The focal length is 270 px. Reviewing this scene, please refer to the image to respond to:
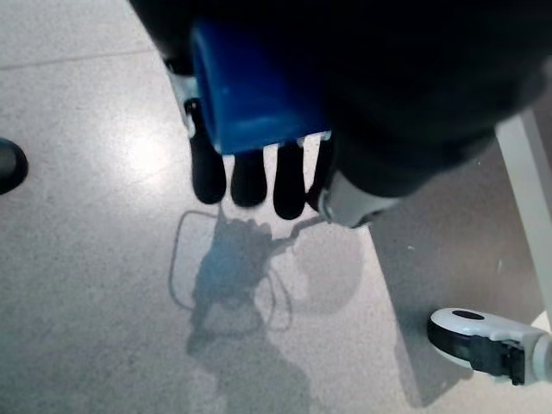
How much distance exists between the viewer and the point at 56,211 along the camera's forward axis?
0.312 metres

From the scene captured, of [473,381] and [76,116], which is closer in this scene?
[76,116]

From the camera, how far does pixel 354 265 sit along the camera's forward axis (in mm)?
411

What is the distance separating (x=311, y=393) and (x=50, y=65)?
535 mm

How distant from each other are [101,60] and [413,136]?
42.1 centimetres

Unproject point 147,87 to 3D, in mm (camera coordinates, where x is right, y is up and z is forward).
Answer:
(-175, 175, 354)

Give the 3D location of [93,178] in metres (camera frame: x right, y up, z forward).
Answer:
(-0.226, 0.052, 0.325)

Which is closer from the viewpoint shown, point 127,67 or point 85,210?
point 85,210

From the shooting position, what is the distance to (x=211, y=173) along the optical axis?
12.6cm

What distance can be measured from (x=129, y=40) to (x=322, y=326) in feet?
1.528

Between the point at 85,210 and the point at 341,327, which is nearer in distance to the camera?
the point at 85,210

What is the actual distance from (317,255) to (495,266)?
346 mm

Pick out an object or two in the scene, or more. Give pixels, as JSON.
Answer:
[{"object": "white bed caster", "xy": [483, 337]}, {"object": "pale bed leg", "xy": [529, 190]}]

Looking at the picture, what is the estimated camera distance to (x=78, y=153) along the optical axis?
32.4cm

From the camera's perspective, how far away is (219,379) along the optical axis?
1.129ft

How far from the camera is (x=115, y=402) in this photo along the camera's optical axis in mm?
312

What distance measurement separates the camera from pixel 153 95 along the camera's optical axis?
0.355 m

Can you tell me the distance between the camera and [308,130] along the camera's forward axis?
82 mm
